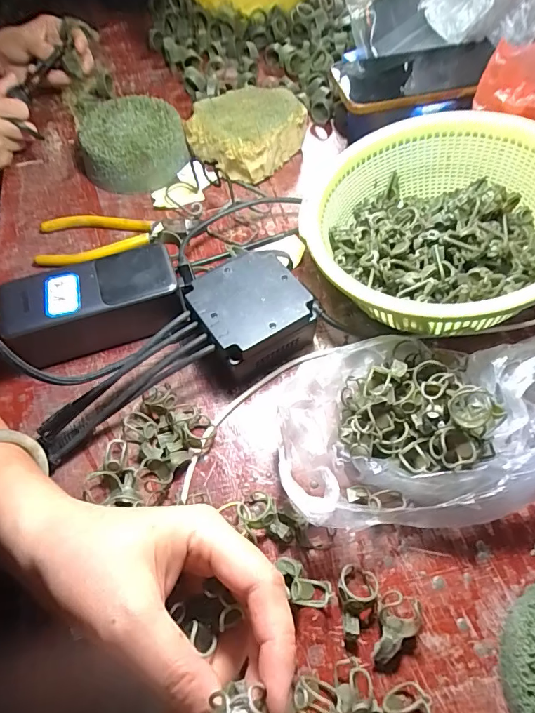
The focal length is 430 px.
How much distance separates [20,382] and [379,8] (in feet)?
1.541

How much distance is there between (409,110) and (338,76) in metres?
0.129

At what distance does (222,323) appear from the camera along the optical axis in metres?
0.308

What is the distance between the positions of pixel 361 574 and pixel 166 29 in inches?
26.40

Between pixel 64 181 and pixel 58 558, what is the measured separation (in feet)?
1.320

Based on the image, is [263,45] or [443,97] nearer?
[443,97]

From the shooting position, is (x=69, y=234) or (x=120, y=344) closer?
(x=120, y=344)

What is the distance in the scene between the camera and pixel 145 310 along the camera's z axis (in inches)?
13.01

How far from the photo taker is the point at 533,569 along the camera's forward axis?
267 millimetres

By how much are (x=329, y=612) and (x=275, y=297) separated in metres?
0.207

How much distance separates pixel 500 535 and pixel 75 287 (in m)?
0.340

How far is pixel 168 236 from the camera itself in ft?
1.304

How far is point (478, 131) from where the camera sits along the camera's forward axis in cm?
35.3

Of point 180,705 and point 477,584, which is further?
point 477,584

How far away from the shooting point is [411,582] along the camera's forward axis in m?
0.265

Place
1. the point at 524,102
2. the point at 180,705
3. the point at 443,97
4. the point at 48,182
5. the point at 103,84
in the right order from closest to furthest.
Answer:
the point at 180,705
the point at 524,102
the point at 443,97
the point at 48,182
the point at 103,84

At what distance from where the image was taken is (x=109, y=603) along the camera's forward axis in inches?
6.90

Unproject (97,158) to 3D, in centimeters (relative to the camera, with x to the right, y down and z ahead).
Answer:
(-16.7, -19.5, 42.5)

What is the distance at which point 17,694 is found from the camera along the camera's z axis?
24.7cm

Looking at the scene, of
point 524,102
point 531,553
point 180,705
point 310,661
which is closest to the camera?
point 180,705

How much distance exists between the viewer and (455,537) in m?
0.277

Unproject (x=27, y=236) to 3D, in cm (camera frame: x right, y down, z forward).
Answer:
(-23.3, -11.7, 42.0)

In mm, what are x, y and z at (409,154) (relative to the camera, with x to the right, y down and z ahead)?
(125, -178, 381)
